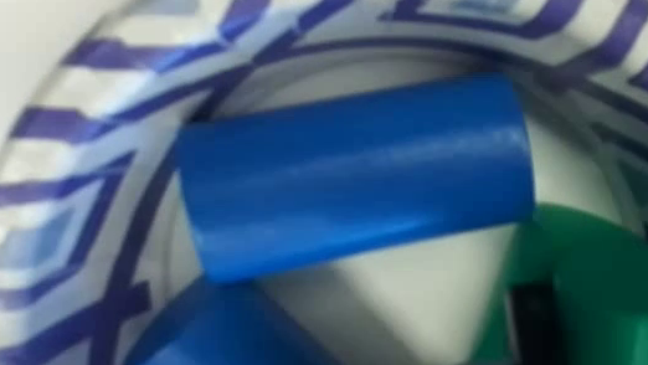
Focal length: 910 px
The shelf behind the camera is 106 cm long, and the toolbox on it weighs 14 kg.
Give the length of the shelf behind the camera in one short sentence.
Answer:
The shelf is 106 cm long.
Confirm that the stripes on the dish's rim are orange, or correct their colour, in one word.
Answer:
Purple
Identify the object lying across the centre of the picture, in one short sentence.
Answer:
It is a smooth blue cylinder.
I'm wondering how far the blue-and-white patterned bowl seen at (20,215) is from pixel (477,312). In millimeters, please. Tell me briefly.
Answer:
Around 97 millimetres, point to point.
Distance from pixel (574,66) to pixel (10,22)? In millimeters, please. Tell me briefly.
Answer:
Looks like 108 millimetres.
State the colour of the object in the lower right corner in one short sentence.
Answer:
The object there is mostly green.
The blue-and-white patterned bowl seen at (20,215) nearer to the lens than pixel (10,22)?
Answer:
yep
